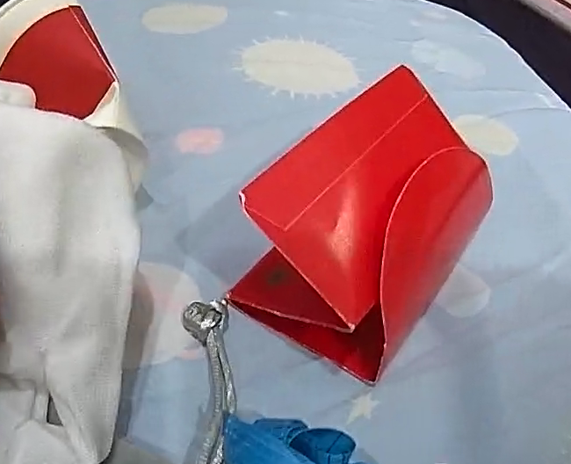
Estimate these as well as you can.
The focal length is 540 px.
The camera sees the low table seen at x=471, y=56 at a depth of thirteen inches.
The camera sees the surface at x=474, y=247 at a depth of eight inches.
The camera sees the surface at x=494, y=395 at a depth of six inches.
The camera sees the surface at x=61, y=48 at a depth of seven inches.
The camera sees the surface at x=236, y=4 at a depth of thirteen inches.
The camera sees the surface at x=218, y=129 at a depth of nine inches.
The distance between the lens and the surface at x=408, y=382 is six inches.
The surface at x=117, y=378 has a depth from the camera of five inches.
